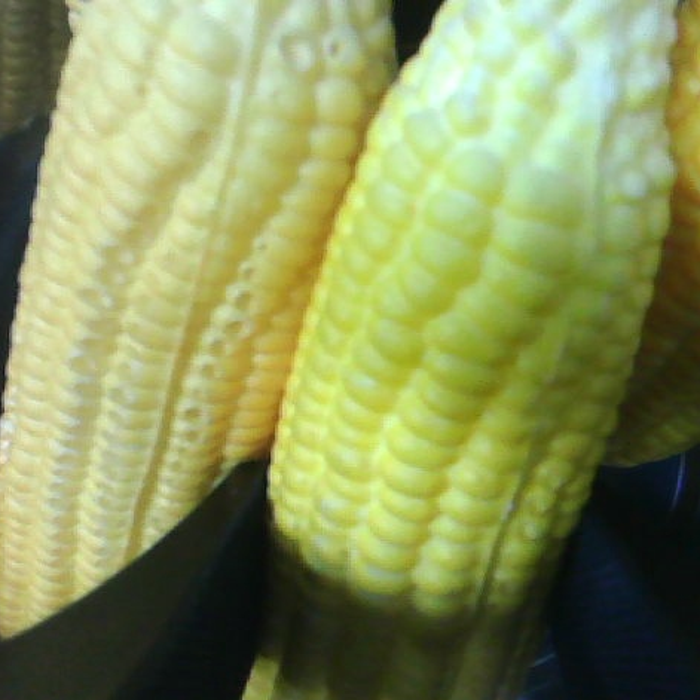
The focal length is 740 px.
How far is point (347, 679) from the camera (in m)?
0.094
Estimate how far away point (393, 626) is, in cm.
9.0
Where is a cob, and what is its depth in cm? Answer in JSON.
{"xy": [210, 119], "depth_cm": 7.9}
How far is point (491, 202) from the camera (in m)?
0.074
